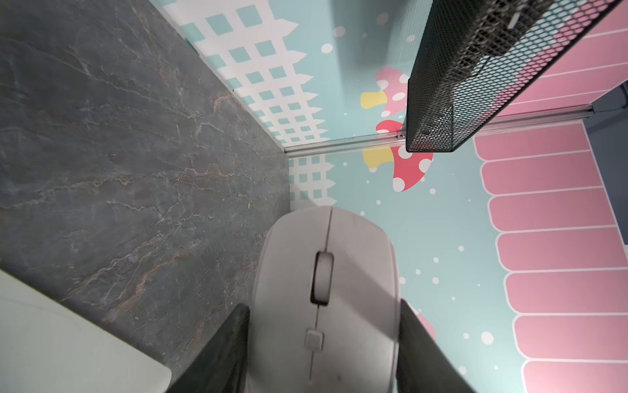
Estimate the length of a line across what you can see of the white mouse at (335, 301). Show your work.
Real size ≈ 5.2 cm
Endpoints: (252, 298), (399, 304)
Apparent size = √((399 − 252)² + (304 − 298)²) = 147 px
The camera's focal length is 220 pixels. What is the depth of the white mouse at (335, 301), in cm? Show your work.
Distance = focal length × real size ÷ apparent size = 220 × 5.2 ÷ 147 = 7.8 cm
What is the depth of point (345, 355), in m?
0.072
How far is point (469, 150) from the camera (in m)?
0.723
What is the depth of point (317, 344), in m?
0.072
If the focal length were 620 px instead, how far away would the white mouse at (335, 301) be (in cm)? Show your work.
Distance = focal length × real size ÷ apparent size = 620 × 5.2 ÷ 147 = 21.9 cm
